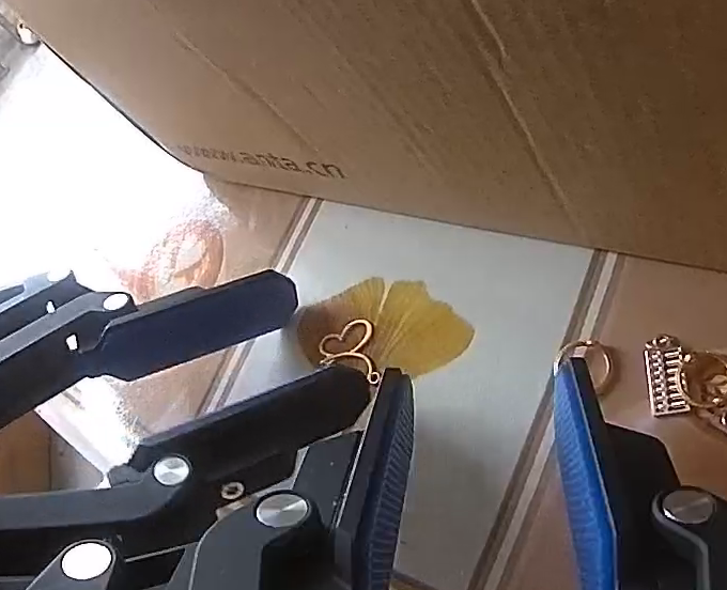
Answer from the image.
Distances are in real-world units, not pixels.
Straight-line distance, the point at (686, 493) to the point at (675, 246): 66 mm.
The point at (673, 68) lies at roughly 78 mm from the camera.
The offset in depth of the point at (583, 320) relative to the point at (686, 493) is 65 mm.
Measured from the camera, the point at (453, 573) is 133 mm away.
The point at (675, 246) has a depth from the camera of 127 mm.
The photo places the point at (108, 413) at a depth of 215 mm.
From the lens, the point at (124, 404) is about 213 mm away.
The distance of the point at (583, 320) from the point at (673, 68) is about 74 mm.
